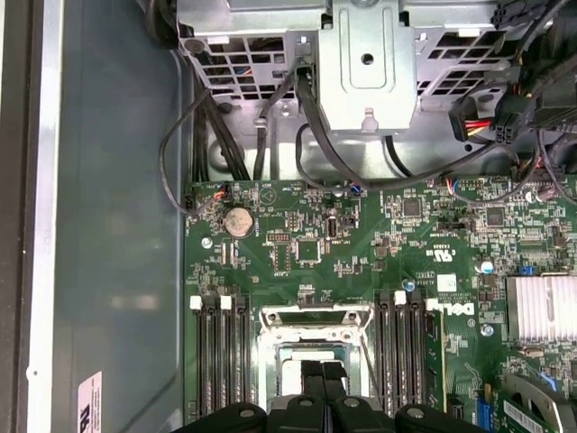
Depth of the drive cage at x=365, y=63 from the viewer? 178 millimetres
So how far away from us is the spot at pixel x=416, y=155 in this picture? 266 millimetres
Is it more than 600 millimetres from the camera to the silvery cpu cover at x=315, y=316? no
